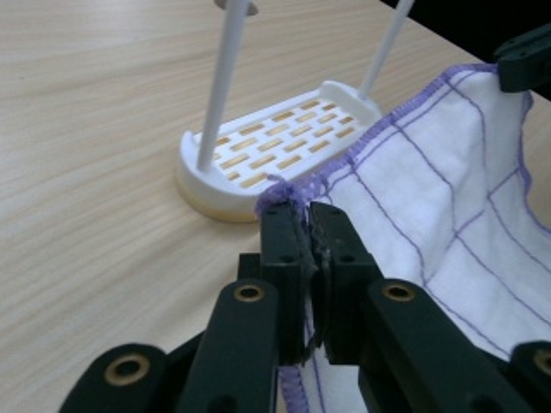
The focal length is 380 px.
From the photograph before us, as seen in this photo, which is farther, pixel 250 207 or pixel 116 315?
pixel 250 207

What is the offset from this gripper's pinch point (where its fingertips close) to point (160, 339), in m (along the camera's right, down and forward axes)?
(-0.058, 0.050, 0.047)

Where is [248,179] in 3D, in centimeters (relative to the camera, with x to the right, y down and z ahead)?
(-1.6, -1.6, 22.0)

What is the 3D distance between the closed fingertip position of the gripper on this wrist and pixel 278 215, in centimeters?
1.2

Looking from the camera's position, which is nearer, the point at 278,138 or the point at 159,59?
the point at 278,138

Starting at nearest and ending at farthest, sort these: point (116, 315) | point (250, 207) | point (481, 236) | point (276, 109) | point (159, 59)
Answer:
point (116, 315) → point (250, 207) → point (481, 236) → point (276, 109) → point (159, 59)

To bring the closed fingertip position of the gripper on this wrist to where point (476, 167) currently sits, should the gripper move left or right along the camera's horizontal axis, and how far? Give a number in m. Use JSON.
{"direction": "right", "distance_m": 0.114}

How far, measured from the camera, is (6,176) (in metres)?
0.192

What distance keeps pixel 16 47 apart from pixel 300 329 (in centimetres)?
30.0

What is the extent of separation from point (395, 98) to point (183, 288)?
0.279 meters

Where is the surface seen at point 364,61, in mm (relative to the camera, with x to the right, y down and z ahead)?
(94, -154, 397)

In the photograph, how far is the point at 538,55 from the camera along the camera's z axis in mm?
202

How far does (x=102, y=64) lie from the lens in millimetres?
275

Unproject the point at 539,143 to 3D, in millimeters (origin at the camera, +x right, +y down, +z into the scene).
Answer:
(266, -63, 378)

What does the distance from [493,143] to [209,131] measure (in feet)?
0.570

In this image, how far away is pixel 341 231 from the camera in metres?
0.093

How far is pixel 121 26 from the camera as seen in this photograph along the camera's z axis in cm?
31.7

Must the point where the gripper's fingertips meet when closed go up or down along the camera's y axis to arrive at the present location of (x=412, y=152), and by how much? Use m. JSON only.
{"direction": "up", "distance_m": 0.039}

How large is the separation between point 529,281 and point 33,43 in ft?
1.245

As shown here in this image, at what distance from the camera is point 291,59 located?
0.357 metres

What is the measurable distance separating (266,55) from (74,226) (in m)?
0.241

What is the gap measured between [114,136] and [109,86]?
2.12 inches

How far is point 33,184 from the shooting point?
193 millimetres

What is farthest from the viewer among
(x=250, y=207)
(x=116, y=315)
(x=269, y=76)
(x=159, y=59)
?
(x=269, y=76)

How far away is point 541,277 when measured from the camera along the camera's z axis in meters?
0.243

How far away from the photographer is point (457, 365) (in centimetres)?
5.2

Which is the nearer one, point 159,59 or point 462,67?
point 462,67
